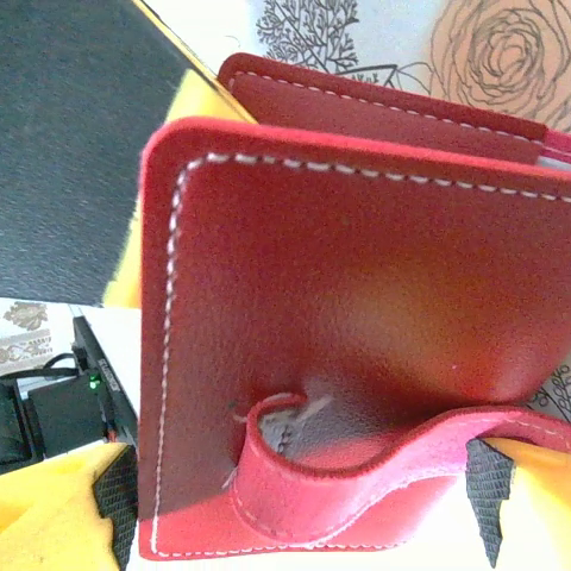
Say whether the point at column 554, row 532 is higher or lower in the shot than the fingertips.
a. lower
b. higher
a.
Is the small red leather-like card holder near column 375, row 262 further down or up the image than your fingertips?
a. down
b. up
b.
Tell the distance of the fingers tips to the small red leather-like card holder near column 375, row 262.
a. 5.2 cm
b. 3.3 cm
a.
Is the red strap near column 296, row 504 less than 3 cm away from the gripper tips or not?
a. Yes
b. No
a.
